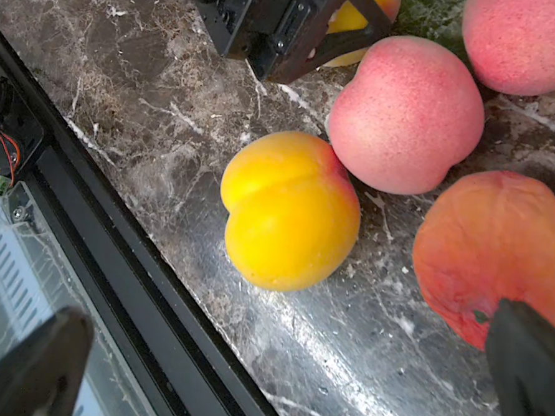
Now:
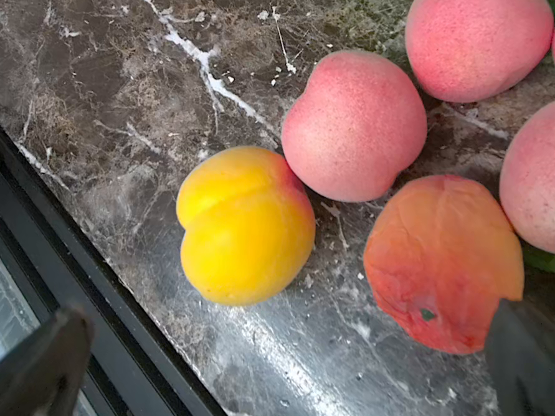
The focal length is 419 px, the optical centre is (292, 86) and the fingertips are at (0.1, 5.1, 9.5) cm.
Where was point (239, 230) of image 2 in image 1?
[283, 217]
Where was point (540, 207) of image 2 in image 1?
out of view
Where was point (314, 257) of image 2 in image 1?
[357, 247]
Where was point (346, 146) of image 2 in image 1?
[398, 136]
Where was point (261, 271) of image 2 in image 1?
[306, 259]
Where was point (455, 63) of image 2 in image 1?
[519, 53]
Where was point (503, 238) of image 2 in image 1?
out of view
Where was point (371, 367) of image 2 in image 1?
[414, 363]
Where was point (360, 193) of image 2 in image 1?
[411, 186]
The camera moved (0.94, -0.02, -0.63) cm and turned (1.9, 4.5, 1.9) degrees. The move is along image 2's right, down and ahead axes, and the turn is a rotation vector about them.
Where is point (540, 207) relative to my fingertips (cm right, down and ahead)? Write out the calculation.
Match in image 1: out of view, so can't triangulate
Estimated depth ≈ 17.6 cm
Right of the camera ≈ 10.4 cm
Down from the camera ≈ 4.8 cm
Offset = (right, down, depth) − fingertips = (10.4, 4.8, 17.6) − (0.1, 5.1, 9.5) = (10.3, -0.3, 8.1) cm
Between the fingers? no
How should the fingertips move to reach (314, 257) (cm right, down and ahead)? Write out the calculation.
Match in image 1: (357, 247)
Lens distortion: small
Corrected for the turn = (357, 247) rotated by (-1.9, -4.5, -1.9) degrees = (330, 260)
Disparity in x = 330 − 314 = 16 px
Pixels from centre = 330 − 292 = 38 px
Depth = (focal length × move right − pixels from centre × move ahead) / disparity = (419 × 0.94 − 38 × (-0.63)) / 16 = (393.86 − (-23.94)) / 16 = 417.8 / 16 = 26.1 cm
Right of the camera ≈ 1.3 cm
Down from the camera ≈ 10.0 cm
Offset = (right, down, depth) − fingertips = (1.3, 10.0, 26.1) − (0.1, 5.1, 9.5) = (1.2, 4.9, 16.6) cm
Between the fingers? no
